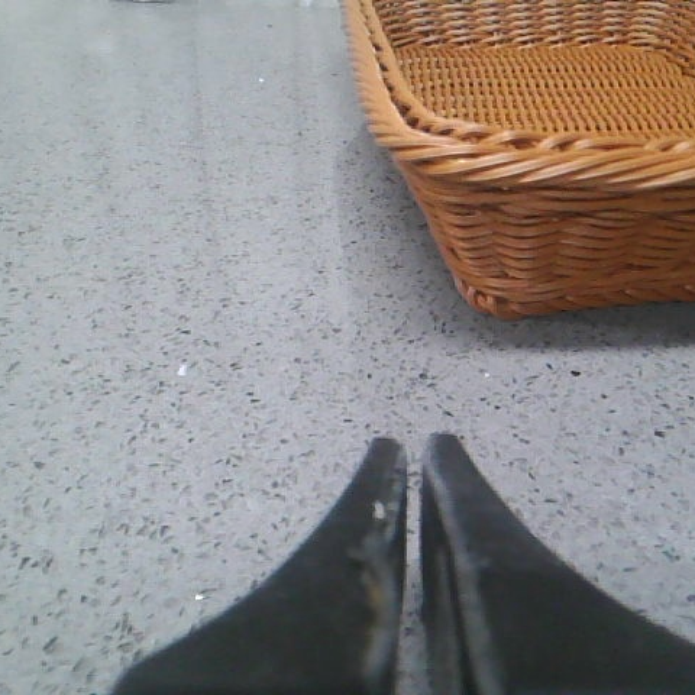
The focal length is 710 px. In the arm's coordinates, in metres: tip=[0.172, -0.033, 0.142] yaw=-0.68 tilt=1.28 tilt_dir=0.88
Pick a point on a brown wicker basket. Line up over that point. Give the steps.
Brown wicker basket: pixel (600, 152)
Where the gripper would land: (394, 646)
Offset right in the image ≈ 0.043 m
Offset up in the image ≈ 0.088 m
Image right, in the arm's axes = (cos(yaw), sin(yaw)) = (cos(-0.68), sin(-0.68)) = (0.778, -0.629)
Image up, in the arm's axes = (-sin(yaw), cos(yaw)) = (0.629, 0.778)
Move = offset right * image right + offset up * image up = 0.043 * (0.778, -0.629) + 0.088 * (0.629, 0.778) = (0.089, 0.041) m
Goal = tip + move = (0.172, -0.033) + (0.089, 0.041) = (0.261, 0.008) m
Length of the move = sqrt(0.089^2 + 0.041^2) = 0.098 m
Lined up already (within 0.02 m)? 0.098 >= 0.02, so no
